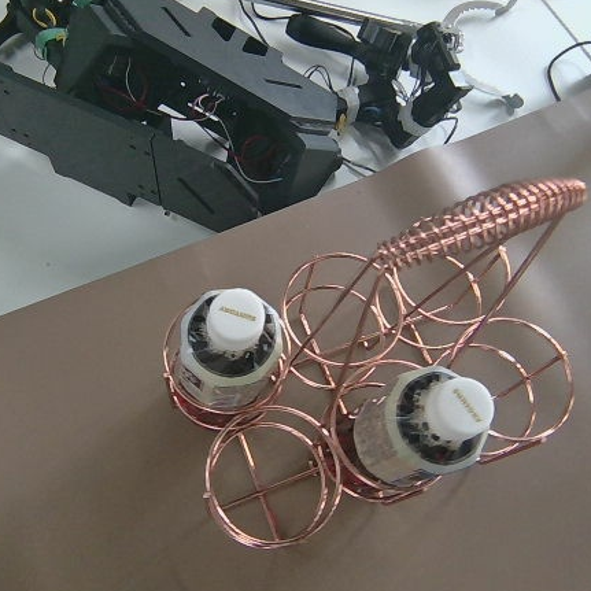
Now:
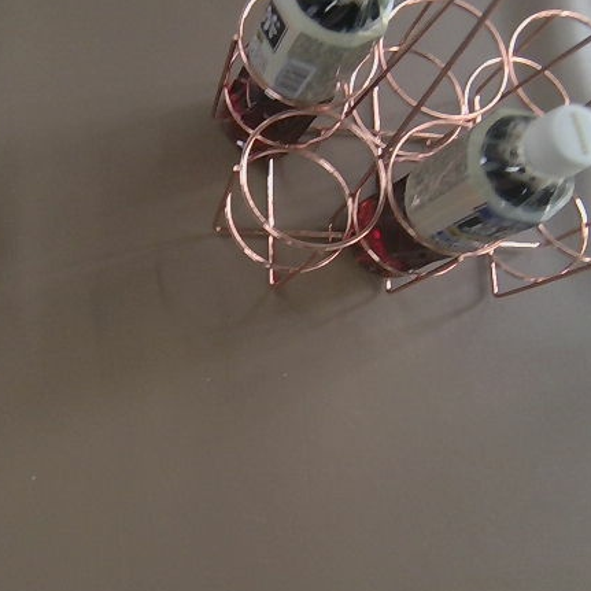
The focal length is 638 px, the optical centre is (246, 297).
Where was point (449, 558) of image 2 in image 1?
out of view
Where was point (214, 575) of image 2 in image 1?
out of view
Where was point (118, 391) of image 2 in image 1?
out of view
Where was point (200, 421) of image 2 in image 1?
out of view
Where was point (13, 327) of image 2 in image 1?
out of view
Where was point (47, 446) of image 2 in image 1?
out of view
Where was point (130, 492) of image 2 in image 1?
out of view
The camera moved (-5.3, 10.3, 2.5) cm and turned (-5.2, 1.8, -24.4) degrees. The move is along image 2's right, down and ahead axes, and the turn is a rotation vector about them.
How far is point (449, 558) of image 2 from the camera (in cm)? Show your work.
Same point in image 1: out of view, so can't triangulate
Depth ≈ 43.5 cm
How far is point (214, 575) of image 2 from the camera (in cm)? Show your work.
Same point in image 1: out of view, so can't triangulate
Depth ≈ 40.0 cm
